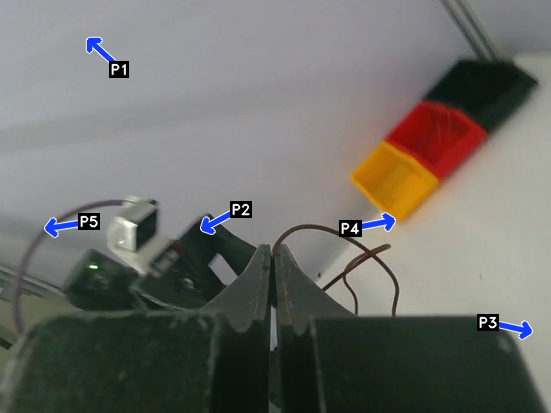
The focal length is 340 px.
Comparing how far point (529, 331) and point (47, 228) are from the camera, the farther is point (47, 228).
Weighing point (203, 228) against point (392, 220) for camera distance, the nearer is point (203, 228).
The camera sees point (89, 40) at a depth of 0.587 m.
